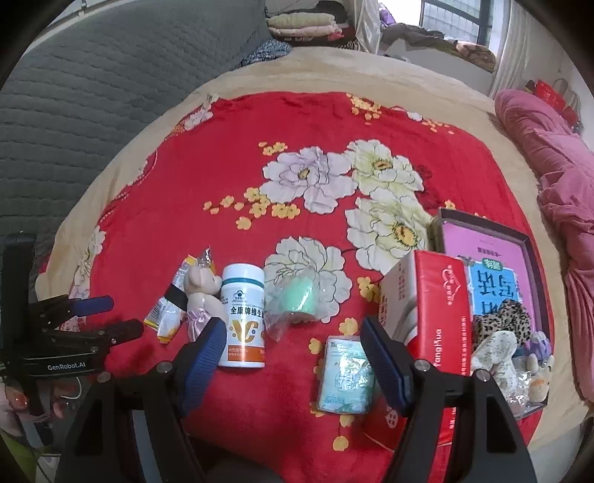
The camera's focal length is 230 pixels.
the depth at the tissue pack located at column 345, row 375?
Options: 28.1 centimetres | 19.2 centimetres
19.2 centimetres
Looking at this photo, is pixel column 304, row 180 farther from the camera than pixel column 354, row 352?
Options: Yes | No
Yes
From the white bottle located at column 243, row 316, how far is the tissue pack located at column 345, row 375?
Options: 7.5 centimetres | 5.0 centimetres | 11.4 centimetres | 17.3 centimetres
11.4 centimetres
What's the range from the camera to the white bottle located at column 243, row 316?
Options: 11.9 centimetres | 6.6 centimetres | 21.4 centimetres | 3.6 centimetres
21.4 centimetres
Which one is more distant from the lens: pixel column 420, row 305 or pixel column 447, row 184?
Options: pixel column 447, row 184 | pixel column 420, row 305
pixel column 447, row 184
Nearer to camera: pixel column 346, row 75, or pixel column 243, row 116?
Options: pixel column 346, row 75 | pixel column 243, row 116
pixel column 243, row 116
